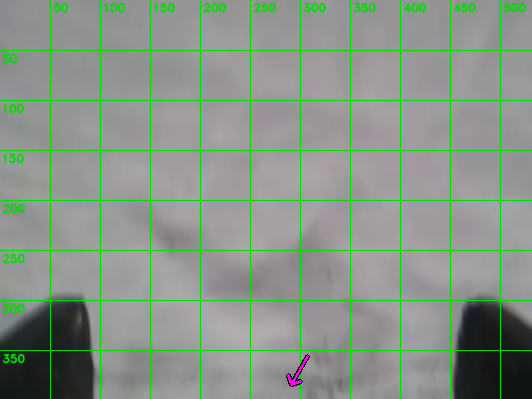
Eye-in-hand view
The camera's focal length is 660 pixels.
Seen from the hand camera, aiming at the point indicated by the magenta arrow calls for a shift down.
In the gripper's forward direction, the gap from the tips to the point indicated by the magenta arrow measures 0.06 meters.
